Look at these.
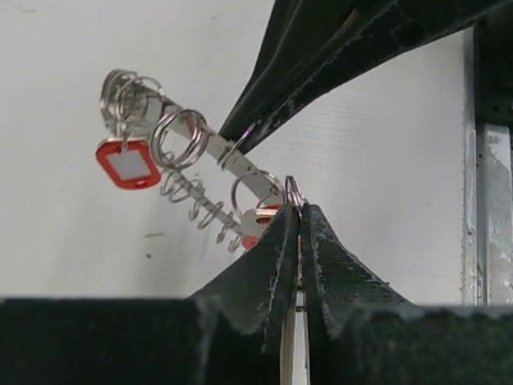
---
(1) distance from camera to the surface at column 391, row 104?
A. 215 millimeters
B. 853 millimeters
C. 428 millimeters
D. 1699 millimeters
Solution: C. 428 millimeters
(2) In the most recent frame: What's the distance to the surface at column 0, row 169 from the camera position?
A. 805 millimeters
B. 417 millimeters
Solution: B. 417 millimeters
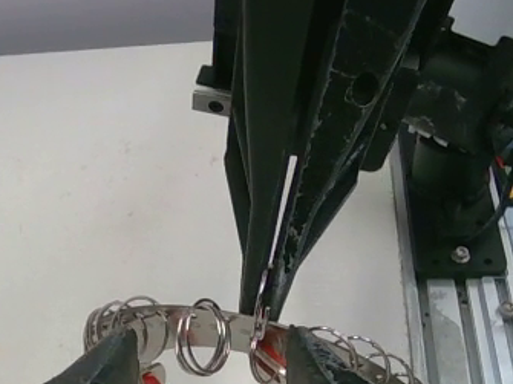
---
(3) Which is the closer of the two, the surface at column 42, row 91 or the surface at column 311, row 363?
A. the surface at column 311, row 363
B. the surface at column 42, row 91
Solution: A. the surface at column 311, row 363
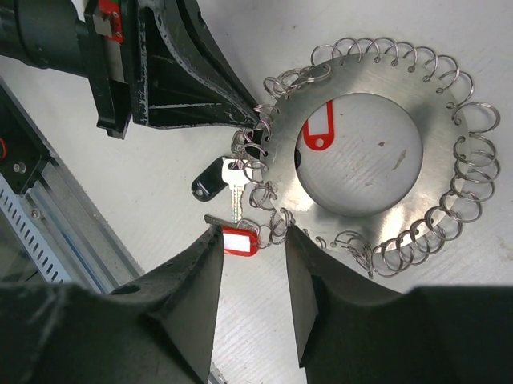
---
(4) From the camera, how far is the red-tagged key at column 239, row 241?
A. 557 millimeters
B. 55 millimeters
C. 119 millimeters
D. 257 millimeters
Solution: D. 257 millimeters
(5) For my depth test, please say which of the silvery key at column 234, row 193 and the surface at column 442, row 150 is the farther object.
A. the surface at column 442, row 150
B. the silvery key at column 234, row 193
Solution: B. the silvery key at column 234, row 193
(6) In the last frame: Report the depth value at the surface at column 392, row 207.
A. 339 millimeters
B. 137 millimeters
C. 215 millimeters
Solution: C. 215 millimeters
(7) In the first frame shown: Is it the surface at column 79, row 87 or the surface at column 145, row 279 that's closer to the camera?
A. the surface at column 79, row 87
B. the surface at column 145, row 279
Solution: B. the surface at column 145, row 279
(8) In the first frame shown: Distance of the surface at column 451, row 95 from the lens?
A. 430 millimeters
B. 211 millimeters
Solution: A. 430 millimeters
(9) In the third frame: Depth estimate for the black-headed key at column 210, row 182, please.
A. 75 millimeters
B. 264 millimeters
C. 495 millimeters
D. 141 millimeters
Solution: B. 264 millimeters
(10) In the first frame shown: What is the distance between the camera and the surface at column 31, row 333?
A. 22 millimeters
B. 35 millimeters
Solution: B. 35 millimeters
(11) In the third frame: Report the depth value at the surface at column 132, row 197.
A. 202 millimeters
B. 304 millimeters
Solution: B. 304 millimeters
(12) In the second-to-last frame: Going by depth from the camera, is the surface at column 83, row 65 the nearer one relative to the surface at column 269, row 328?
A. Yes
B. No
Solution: B. No
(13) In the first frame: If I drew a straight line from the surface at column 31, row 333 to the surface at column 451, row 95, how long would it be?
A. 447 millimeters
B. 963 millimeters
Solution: A. 447 millimeters
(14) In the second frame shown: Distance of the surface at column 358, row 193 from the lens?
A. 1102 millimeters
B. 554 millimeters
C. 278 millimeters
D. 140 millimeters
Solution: B. 554 millimeters
